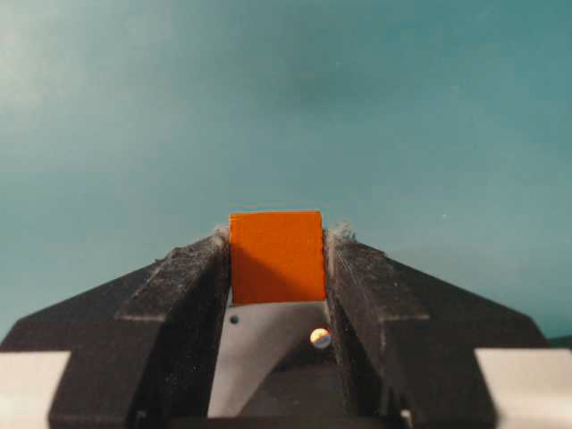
### Find the distance between the block located at column 275, row 256 and the camera. Report lengths in cm.
15.6 cm

### Of the two, point column 463, row 219 and point column 442, row 288, which one is farther back?
point column 463, row 219

### How far is the block located at column 275, row 256 away from point column 88, row 154? Report lengths in cm.
22.0 cm

### Please tell me the depth of point column 68, row 178 as seen from the camera. Report lengths in cm.
33.9 cm

### Camera-to-point column 88, row 154 range? Report lengths in cm.
33.9 cm

### Looking at this photo, what's the depth of point column 229, row 31? Report lengths in cm.
33.3 cm

### Give me the range from the camera to point column 303, row 117. Report lengths in cm.
33.1 cm

